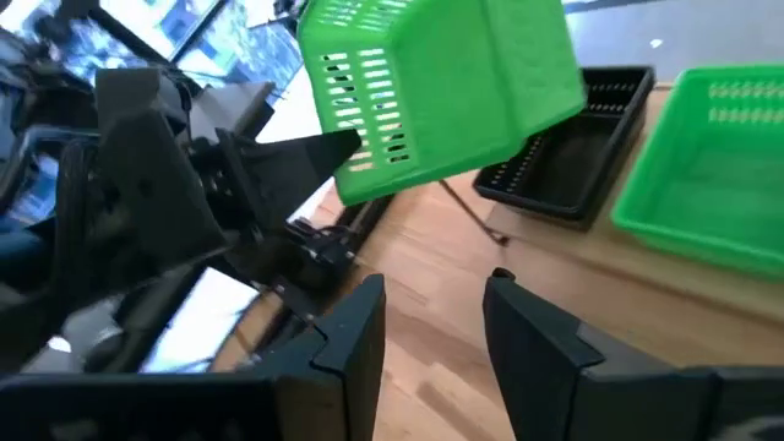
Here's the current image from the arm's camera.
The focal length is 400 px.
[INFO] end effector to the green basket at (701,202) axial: 21 cm.
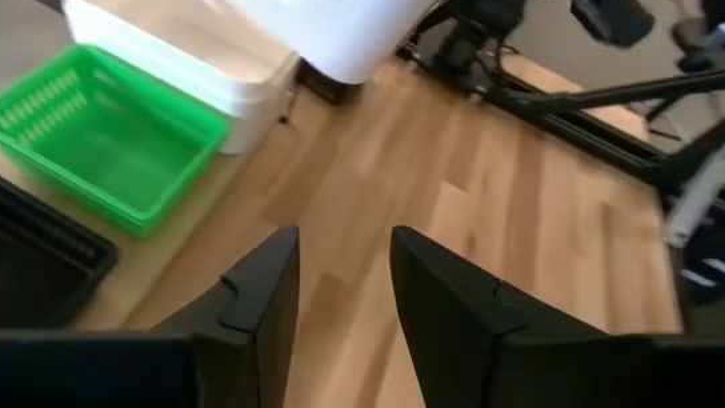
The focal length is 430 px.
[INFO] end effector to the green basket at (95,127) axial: 31 cm.
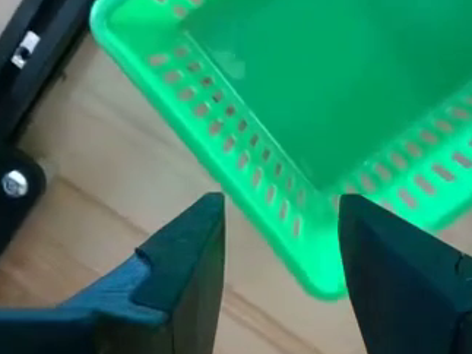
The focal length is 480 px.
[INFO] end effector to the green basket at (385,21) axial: 9 cm.
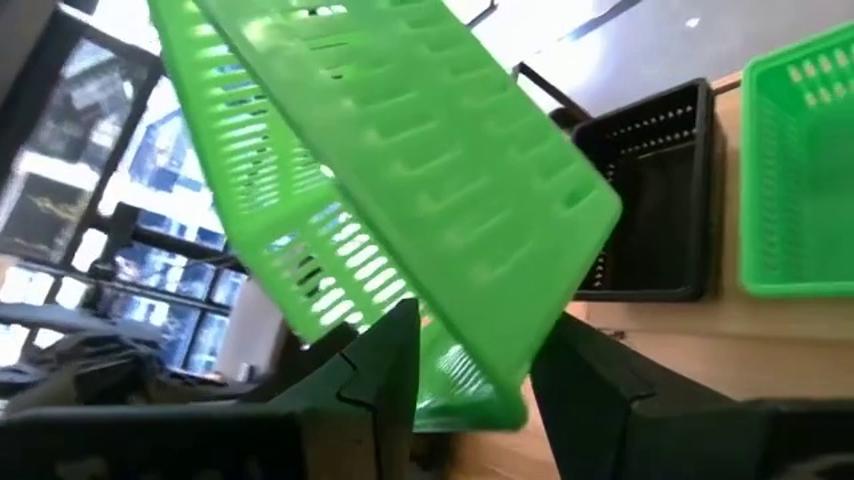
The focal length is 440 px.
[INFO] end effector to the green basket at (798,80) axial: 19 cm.
